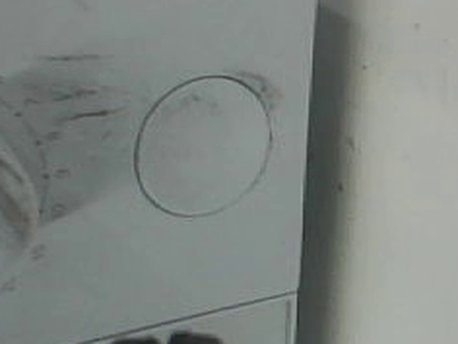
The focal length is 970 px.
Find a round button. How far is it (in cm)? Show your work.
Pixel: (202, 150)
Endpoints: (203, 78), (203, 214)
Span in the image = 214 − 78 = 136 px
Real span ≈ 3.4 cm
Depth = focal length × real span / span in the image = 970 × 3.4 / 136 = 24.2 cm
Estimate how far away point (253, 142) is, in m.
0.24
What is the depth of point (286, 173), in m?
0.24
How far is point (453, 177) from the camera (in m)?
0.22
